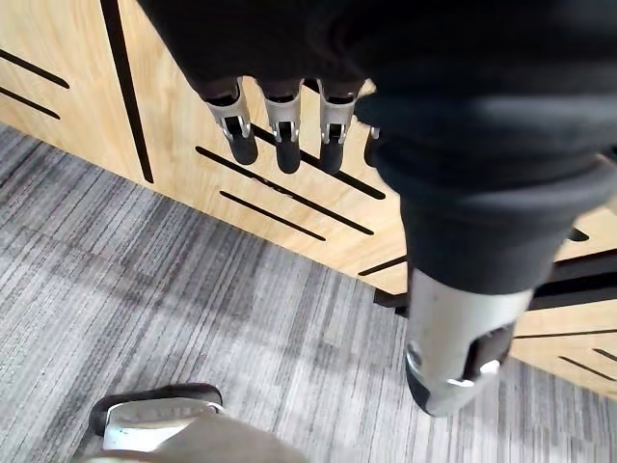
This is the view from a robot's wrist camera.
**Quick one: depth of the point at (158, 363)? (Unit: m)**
Roughly 0.563 m from the viewpoint.

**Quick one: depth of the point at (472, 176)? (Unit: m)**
Roughly 0.056 m from the viewpoint.

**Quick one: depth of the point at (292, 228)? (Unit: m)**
Roughly 0.586 m from the viewpoint.

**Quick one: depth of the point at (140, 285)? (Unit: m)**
Roughly 0.593 m from the viewpoint.

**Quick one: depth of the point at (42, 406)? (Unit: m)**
Roughly 0.481 m from the viewpoint.

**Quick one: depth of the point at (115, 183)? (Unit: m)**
Roughly 0.645 m from the viewpoint.

